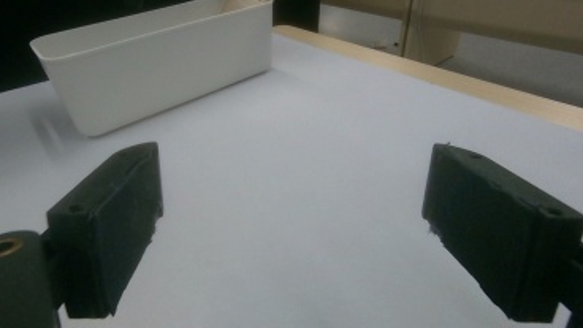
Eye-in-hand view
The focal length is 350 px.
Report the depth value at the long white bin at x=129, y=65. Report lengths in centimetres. Roughly 35.9 cm from the viewpoint.
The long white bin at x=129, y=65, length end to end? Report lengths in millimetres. 257 mm.
